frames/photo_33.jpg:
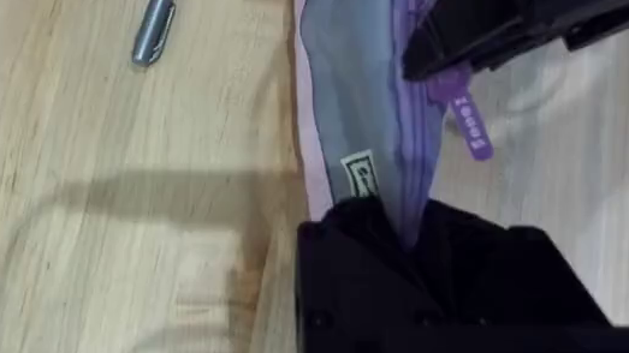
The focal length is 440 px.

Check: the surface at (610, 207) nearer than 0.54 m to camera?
Yep
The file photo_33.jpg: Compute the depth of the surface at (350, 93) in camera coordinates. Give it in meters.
About 0.20 m
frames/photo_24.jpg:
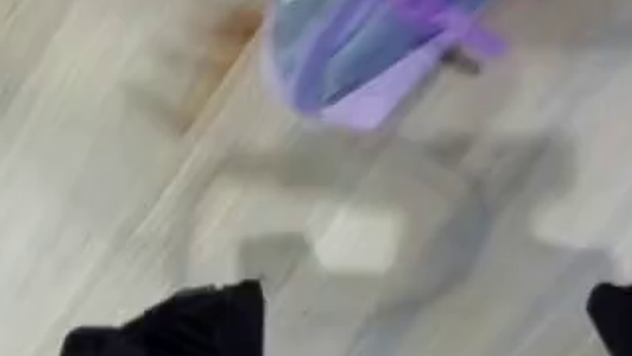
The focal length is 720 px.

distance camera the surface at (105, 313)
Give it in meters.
About 0.39 m
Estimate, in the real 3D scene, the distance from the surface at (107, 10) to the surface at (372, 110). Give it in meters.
About 0.15 m
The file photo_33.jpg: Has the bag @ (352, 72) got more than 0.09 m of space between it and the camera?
Yep
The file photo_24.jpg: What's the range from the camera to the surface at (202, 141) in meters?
About 0.39 m
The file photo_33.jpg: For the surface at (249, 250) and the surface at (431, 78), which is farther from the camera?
The surface at (249, 250)
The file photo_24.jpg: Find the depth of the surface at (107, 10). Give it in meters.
About 0.39 m
